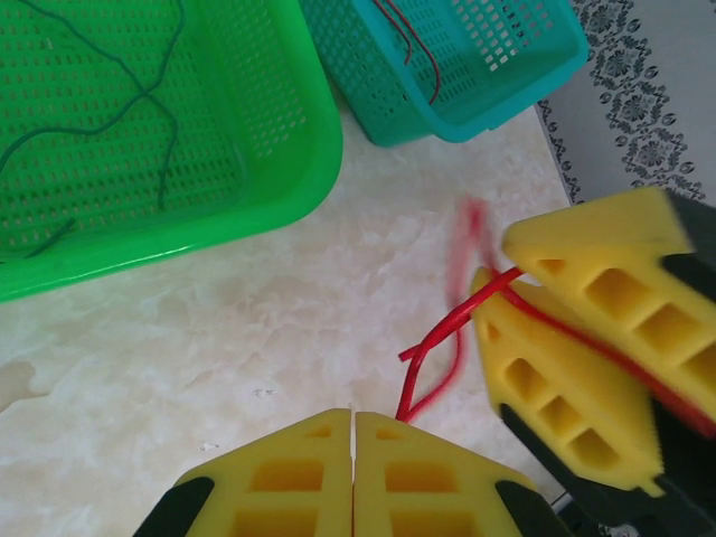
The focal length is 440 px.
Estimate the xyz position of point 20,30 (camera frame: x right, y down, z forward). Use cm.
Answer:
(-22.5, -16.5, 29.8)

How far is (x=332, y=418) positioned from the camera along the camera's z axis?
0.085m

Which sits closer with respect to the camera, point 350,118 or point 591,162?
point 350,118

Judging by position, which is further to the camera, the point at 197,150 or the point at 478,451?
the point at 478,451

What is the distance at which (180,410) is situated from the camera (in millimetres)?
303

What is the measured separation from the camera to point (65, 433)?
0.270 meters

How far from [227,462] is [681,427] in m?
0.113

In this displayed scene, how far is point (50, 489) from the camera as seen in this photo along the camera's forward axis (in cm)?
26.2

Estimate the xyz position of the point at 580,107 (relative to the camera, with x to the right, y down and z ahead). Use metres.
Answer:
(0.309, -0.221, 0.587)

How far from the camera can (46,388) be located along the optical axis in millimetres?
270

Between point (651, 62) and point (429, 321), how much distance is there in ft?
1.353

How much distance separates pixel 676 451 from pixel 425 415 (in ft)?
0.991

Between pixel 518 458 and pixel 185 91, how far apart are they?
44.9 centimetres

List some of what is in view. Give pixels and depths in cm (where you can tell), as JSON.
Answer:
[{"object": "green basket", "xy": [313, 145], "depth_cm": 28.7}, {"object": "red cable", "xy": [457, 321]}]

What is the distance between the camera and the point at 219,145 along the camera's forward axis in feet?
1.139

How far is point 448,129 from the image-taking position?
32.6 cm

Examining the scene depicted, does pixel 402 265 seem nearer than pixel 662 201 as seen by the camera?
No

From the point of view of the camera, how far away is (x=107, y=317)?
0.293 metres
